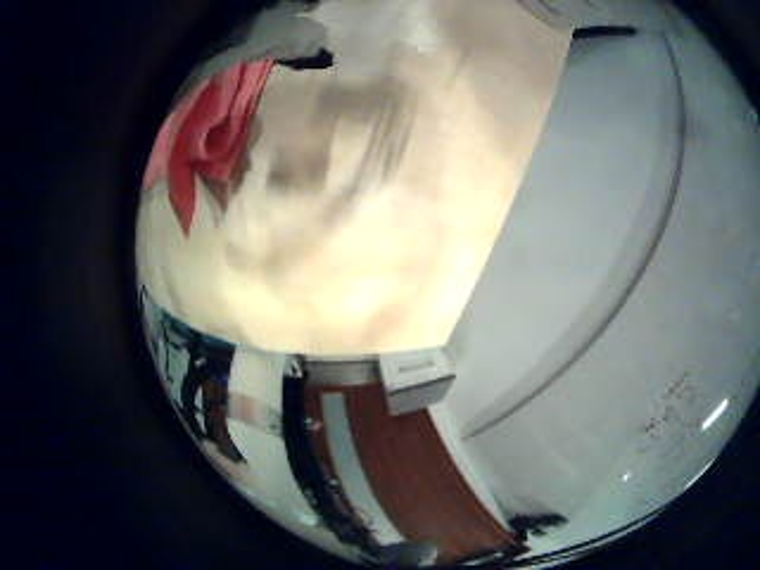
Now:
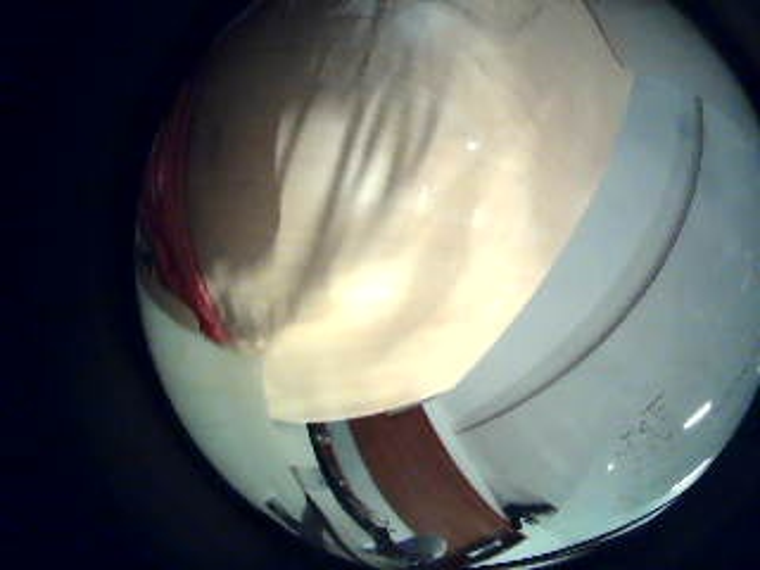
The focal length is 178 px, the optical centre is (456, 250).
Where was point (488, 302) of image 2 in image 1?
[454, 182]
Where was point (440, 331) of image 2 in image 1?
[411, 199]
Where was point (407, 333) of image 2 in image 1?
[380, 185]
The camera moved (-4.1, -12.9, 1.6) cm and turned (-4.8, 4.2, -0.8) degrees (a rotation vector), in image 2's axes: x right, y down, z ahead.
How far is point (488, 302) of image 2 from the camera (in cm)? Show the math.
Same point in image 1: (454, 182)
Lens distortion: small
Without the rotation = (454, 182) rotated by (4.8, -4.2, 0.8) degrees = (442, 164)
Disparity in y = 164 − 302 = -138 px
Pixels from centre = 164 − 250 = -86 px
Depth = (focal length × move down − pixels from centre × move ahead) ÷ disparity = (178 × (-12.9) − (-86) × 1.6) ÷ (-138) = (-2296.2 − (-137.6)) ÷ (-138) = -2158.6 ÷ (-138) = 15.6 cm
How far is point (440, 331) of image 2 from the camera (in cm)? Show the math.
Same point in image 1: (411, 199)
Lens distortion: small
Without the rotation = (411, 199) rotated by (4.8, -4.2, 0.8) degrees = (396, 180)
Disparity in y = 180 − 331 = -151 px
Pixels from centre = 180 − 250 = -70 px
Depth = (focal length × move down − pixels from centre × move ahead) ÷ disparity = (178 × (-12.9) − (-70) × 1.6) ÷ (-151) = (-2296.2 − (-112)) ÷ (-151) = -2184.2 ÷ (-151) = 14.5 cm
